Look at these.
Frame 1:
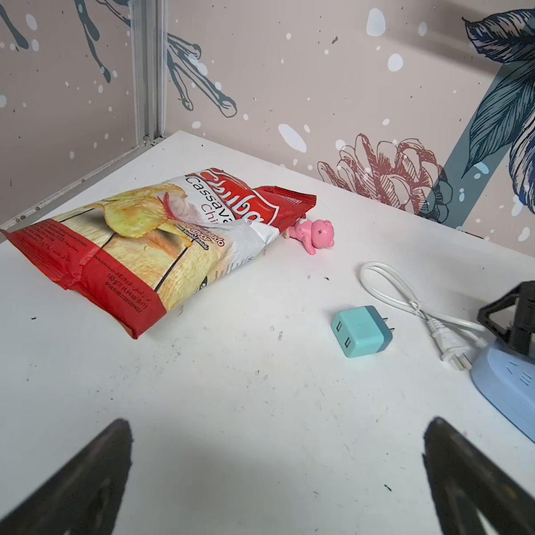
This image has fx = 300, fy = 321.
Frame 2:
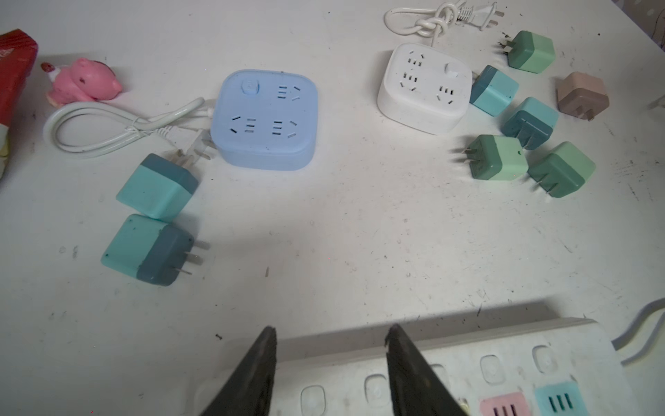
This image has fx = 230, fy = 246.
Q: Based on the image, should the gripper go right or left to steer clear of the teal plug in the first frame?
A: left
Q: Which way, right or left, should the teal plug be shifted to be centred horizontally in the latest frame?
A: right
